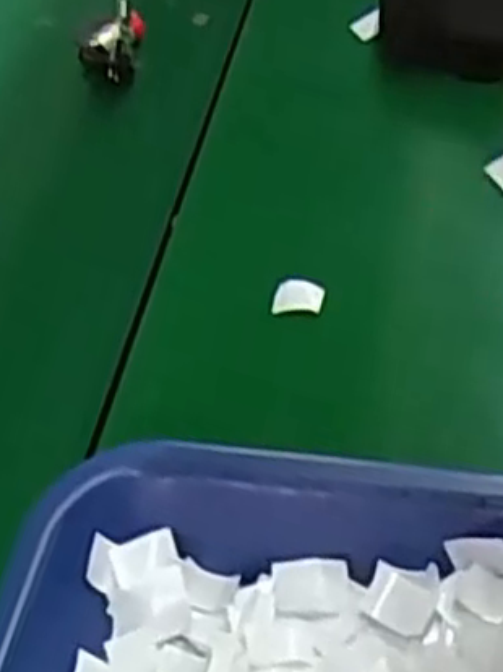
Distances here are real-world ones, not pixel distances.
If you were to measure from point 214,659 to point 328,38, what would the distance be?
0.33 meters

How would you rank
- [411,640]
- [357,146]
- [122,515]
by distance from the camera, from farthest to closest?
[357,146], [122,515], [411,640]

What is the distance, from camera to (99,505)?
0.34 metres

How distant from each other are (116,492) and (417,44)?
0.899ft

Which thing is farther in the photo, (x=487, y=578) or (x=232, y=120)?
(x=232, y=120)

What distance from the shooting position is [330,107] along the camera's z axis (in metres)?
0.51

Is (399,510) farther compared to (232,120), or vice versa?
(232,120)

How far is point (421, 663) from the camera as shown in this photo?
30.7 cm

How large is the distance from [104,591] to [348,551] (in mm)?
76

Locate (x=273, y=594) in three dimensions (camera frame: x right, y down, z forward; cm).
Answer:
(0.7, 7.8, 33.1)

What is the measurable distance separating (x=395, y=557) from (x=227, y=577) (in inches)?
2.13

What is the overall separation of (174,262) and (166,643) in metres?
0.25

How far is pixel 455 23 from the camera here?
0.49m

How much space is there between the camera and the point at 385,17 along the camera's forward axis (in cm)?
51.3

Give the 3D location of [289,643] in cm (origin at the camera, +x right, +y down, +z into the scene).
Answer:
(1.1, 8.9, 31.8)

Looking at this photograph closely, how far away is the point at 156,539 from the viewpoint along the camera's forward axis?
0.34 meters

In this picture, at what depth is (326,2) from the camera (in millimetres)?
550

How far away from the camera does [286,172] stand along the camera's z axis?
520mm

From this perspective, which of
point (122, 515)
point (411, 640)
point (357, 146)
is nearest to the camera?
point (411, 640)

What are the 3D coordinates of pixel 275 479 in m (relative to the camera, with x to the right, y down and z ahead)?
(0.008, 0.045, 0.338)

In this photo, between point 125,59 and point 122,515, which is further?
point 125,59

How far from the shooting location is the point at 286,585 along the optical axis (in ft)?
1.09
